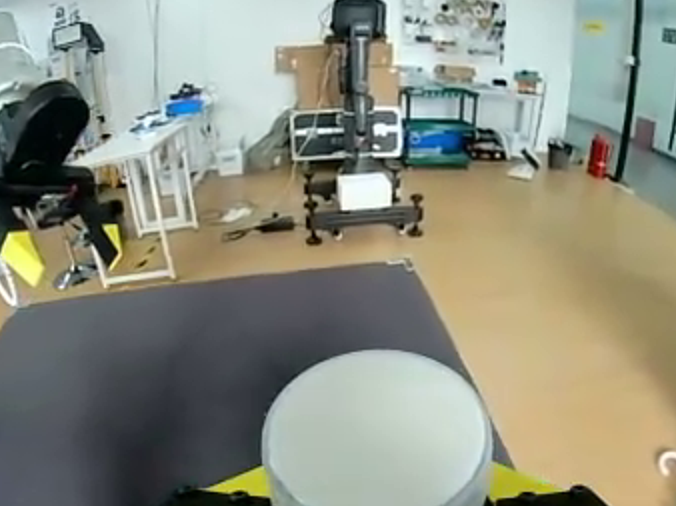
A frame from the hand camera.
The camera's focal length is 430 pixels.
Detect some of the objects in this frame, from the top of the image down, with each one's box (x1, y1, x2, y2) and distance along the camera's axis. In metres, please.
- cardboard box: [276, 42, 394, 72], 3.298 m
- cardboard box: [296, 58, 400, 110], 3.344 m
- cardboard box: [434, 64, 476, 84], 3.751 m
- white table: [472, 84, 544, 150], 4.138 m
- white table: [74, 122, 198, 288], 1.606 m
- red fire extinguisher: [588, 134, 612, 178], 3.615 m

